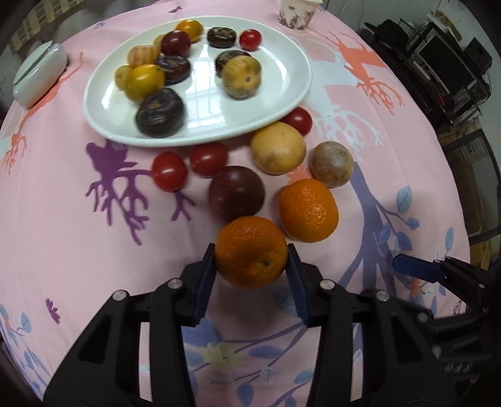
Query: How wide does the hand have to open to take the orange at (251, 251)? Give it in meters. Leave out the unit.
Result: 0.041
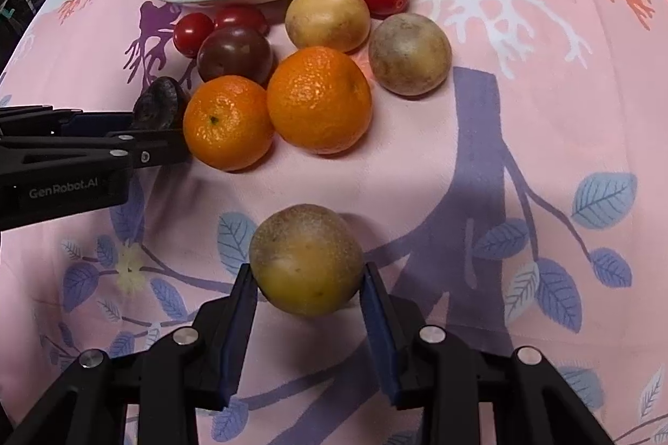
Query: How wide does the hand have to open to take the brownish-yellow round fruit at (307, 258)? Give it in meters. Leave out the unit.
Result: 0.036
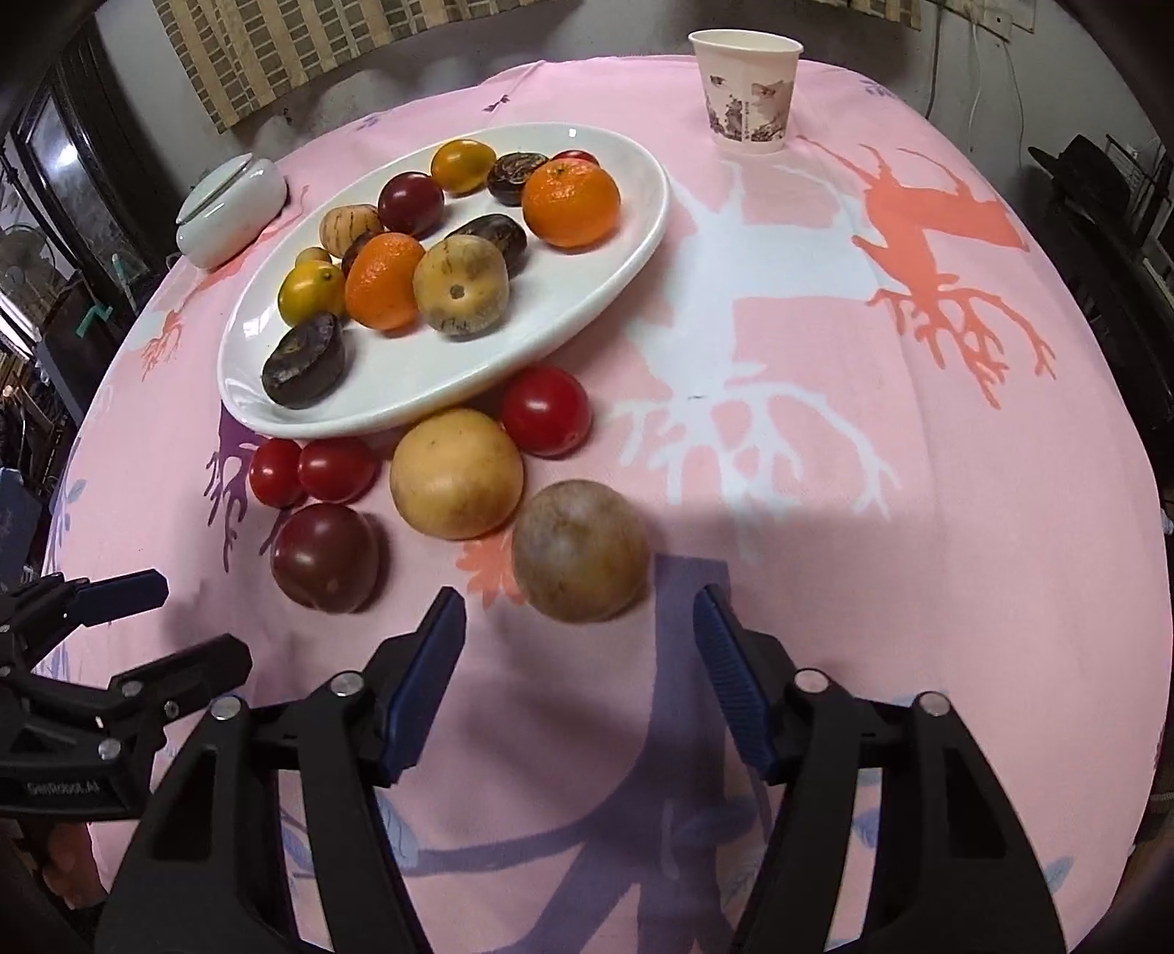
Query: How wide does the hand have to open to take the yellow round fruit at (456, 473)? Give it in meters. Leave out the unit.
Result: 0.044
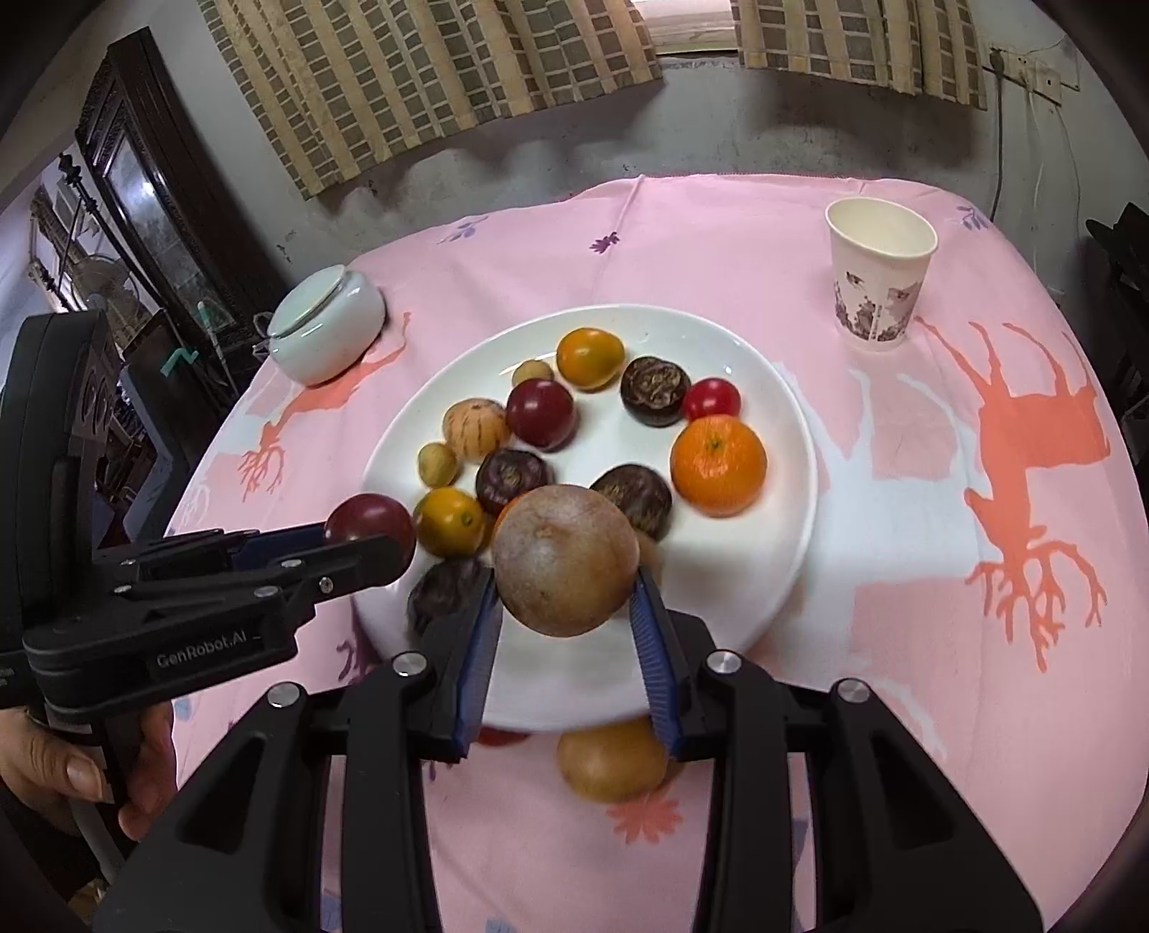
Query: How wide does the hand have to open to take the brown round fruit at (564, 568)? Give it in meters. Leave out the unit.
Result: 0.038
